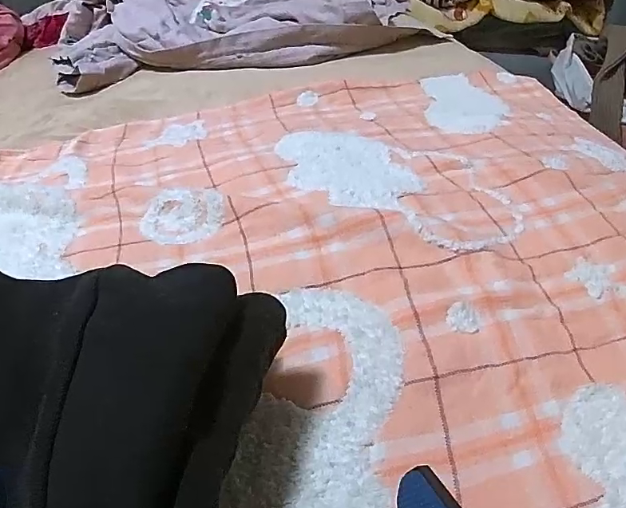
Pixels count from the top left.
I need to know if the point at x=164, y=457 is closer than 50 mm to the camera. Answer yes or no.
No.
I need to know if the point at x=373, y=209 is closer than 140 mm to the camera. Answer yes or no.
No.
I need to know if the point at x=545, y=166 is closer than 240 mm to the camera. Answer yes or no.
No.
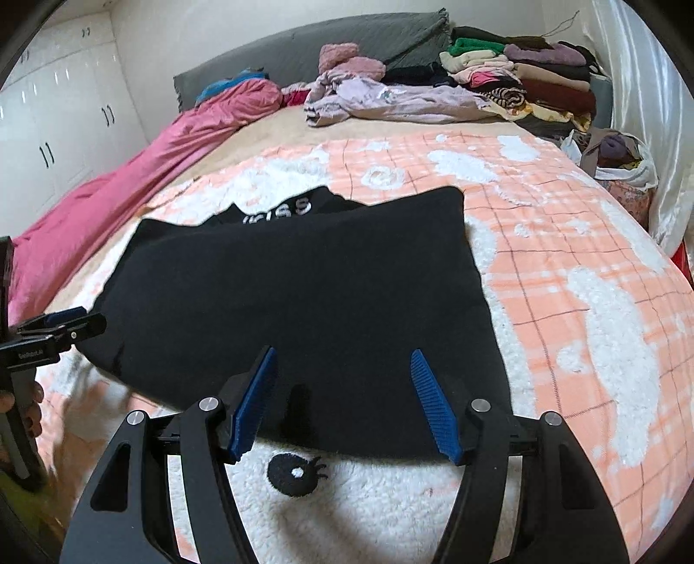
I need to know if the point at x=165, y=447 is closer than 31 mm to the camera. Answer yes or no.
No.
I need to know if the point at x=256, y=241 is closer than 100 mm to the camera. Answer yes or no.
No.
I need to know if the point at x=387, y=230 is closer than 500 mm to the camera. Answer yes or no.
Yes.
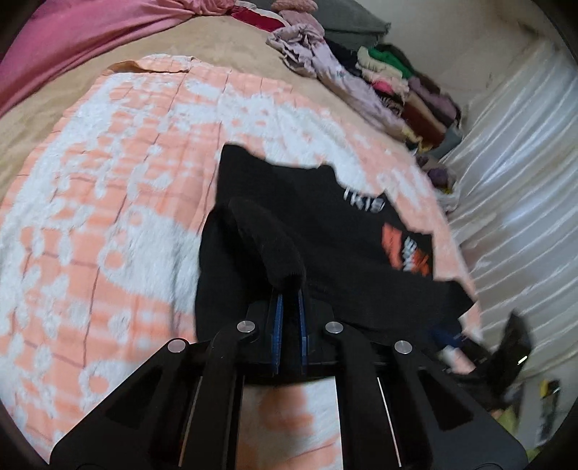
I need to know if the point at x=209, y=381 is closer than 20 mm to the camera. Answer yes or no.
No.
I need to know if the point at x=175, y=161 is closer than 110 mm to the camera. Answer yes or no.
No.
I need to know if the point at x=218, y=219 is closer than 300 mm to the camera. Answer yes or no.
Yes.
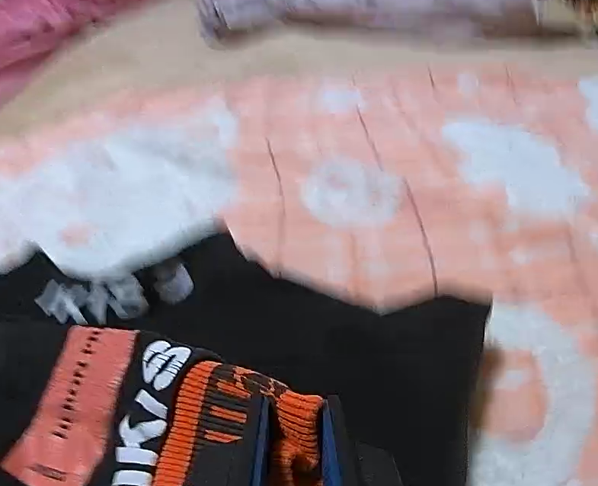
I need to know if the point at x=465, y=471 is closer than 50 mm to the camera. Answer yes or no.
No.
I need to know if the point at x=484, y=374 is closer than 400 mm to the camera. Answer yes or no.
Yes.
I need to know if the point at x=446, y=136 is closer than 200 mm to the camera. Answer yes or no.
No.
